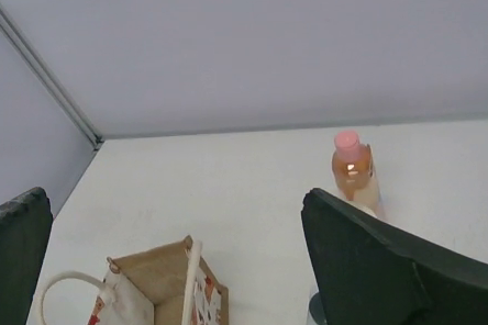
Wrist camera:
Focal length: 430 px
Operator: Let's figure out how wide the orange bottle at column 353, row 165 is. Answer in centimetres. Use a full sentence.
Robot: Measured across, the orange bottle at column 353, row 165 comes to 5.0 centimetres.
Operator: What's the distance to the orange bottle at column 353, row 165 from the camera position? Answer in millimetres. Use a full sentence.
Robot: Looking through the camera, the orange bottle at column 353, row 165 is about 546 millimetres away.
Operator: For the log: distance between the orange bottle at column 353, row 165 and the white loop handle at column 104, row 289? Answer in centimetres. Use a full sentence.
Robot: The distance separating the orange bottle at column 353, row 165 and the white loop handle at column 104, row 289 is roughly 37.6 centimetres.
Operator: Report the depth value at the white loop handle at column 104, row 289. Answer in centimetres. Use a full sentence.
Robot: The white loop handle at column 104, row 289 sits 59.9 centimetres from the camera.
